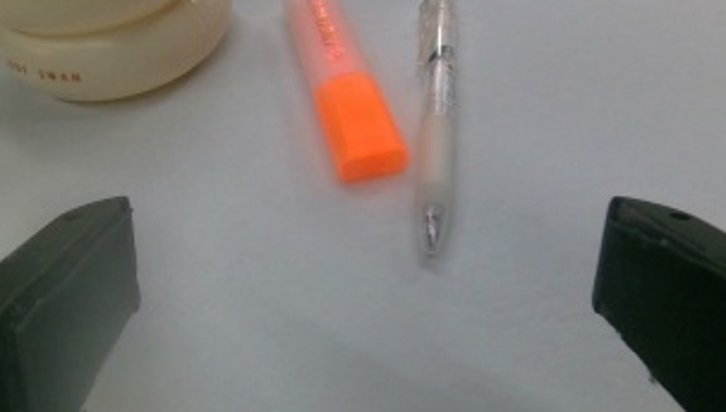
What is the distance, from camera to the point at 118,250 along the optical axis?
8.3 centimetres

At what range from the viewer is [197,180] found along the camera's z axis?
17.9 centimetres

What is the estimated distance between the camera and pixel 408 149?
18.5cm

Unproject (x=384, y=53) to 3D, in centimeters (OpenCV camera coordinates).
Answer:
(0.9, -6.5, 22.3)

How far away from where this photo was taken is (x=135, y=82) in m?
0.195

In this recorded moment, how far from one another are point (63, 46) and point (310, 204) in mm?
109

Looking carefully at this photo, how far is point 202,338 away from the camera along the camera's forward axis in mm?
142

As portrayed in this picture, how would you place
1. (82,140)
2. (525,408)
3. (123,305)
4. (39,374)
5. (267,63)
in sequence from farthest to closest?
(267,63), (82,140), (525,408), (123,305), (39,374)

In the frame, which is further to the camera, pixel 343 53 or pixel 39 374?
pixel 343 53

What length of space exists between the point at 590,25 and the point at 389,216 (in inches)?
5.38

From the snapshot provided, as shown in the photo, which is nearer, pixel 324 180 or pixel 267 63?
pixel 324 180

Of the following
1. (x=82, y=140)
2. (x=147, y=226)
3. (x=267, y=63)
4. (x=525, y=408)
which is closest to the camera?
(x=525, y=408)

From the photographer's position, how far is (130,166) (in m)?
0.184

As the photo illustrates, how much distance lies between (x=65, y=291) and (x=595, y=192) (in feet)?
0.507

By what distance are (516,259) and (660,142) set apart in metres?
0.073

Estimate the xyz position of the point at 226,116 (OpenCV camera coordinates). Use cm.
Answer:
(-5.4, -3.5, 20.0)

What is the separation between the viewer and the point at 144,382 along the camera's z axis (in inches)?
5.28

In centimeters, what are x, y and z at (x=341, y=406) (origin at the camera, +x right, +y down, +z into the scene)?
(-0.6, 4.9, 13.0)

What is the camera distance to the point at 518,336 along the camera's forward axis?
0.141 m

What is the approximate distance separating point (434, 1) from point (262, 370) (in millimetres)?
175

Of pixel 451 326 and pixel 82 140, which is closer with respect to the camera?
pixel 451 326

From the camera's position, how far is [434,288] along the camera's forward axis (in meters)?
0.151

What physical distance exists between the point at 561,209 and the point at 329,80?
0.091 metres
